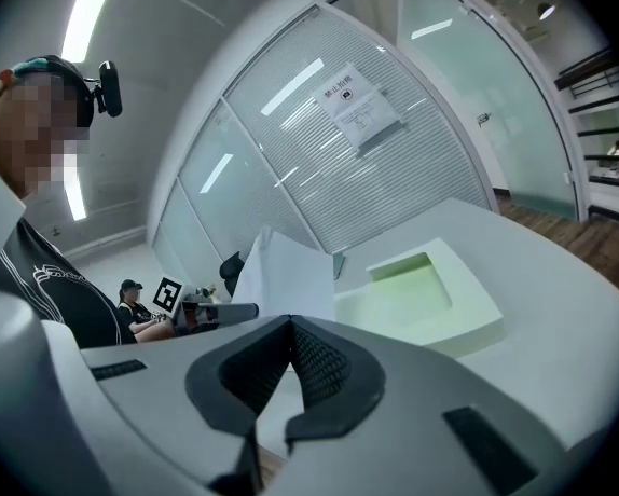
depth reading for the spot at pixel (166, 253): 2.4 metres
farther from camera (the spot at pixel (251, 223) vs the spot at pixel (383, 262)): the spot at pixel (251, 223)
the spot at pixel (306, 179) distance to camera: 1.0 metres
